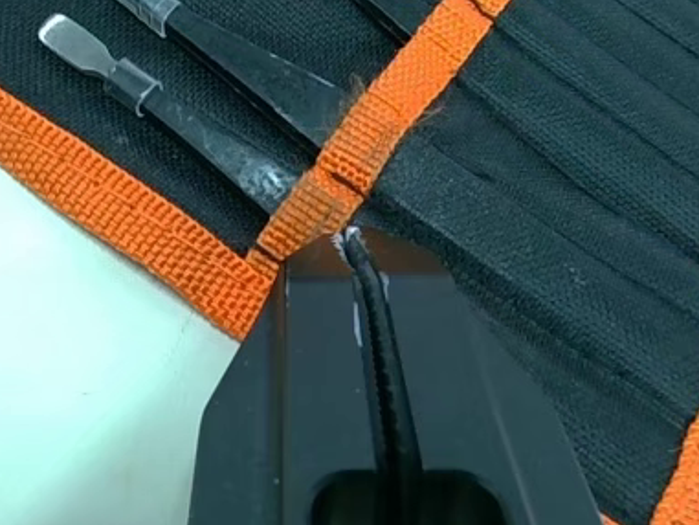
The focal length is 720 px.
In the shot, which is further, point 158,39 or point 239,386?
point 158,39

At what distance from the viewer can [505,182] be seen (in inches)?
4.76

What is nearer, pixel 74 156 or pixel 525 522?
pixel 525 522

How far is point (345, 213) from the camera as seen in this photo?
0.109 meters

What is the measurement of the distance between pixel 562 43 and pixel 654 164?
2.9 centimetres

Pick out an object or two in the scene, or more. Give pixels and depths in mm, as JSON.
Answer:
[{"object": "tool roll", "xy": [569, 136], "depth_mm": 130}, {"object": "thin black tweezer", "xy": [380, 393], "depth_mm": 68}]

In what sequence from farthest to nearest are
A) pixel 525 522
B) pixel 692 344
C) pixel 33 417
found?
pixel 692 344 → pixel 33 417 → pixel 525 522

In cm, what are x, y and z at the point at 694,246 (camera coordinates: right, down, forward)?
(5.7, -0.3, 12.5)

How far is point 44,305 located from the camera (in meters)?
0.100

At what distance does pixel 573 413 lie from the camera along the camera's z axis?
0.110 meters

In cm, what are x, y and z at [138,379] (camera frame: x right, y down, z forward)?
(-3.0, 1.6, 10.1)

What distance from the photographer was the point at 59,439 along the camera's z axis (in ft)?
0.317

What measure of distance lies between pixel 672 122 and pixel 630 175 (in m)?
0.019

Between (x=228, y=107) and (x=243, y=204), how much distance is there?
1.6 cm

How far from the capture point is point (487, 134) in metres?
0.124

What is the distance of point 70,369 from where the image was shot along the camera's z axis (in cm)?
9.9

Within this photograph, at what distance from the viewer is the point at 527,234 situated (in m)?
0.117

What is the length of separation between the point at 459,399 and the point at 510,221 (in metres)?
0.057
